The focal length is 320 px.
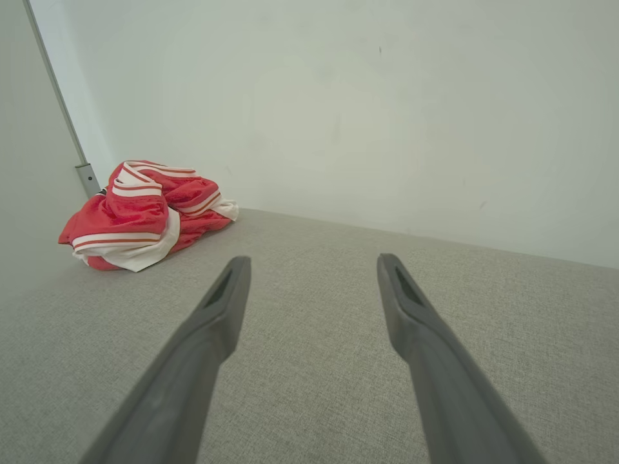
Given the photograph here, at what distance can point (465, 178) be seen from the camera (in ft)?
1.654

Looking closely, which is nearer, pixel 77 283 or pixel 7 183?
pixel 77 283

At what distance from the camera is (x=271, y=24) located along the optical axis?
0.588 meters

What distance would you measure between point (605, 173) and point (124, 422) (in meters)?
0.567

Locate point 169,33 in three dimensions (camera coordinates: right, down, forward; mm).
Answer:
(-323, -458, 729)

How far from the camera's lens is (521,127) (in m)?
0.435

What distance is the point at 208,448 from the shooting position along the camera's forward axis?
0.635ft

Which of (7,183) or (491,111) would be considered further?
(7,183)

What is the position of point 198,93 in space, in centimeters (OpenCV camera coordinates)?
(-26.2, -32.7, 75.2)

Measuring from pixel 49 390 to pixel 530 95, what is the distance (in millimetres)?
625

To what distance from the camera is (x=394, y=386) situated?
0.689 ft

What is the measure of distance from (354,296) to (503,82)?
38.0cm

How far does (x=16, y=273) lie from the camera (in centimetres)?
94.0

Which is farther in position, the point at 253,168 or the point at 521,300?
the point at 253,168

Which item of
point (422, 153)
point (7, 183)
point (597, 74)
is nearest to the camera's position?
point (597, 74)

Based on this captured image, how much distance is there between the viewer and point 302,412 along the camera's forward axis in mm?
203

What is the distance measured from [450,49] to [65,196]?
116.1 cm

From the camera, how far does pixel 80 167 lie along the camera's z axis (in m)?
1.058

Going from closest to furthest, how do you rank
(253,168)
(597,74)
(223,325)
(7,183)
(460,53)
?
(223,325)
(597,74)
(460,53)
(253,168)
(7,183)

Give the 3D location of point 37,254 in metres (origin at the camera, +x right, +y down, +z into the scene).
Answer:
(-0.839, 0.071, 0.983)

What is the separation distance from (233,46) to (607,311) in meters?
0.729

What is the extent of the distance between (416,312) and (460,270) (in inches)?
11.06

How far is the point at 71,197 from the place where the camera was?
104.9 cm
